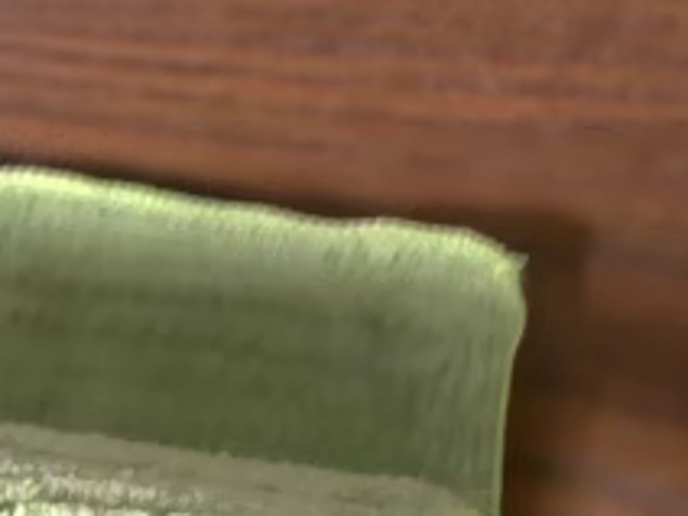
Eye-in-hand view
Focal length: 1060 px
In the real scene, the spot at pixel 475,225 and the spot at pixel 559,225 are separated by 1.5 cm, point to point.
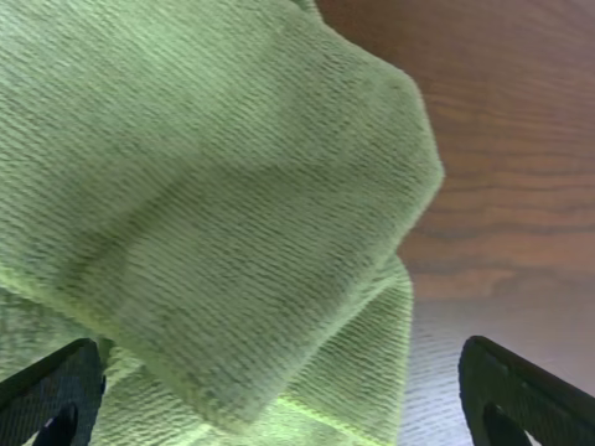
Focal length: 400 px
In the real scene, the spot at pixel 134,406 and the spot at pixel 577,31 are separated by 35.6 cm, point to point.
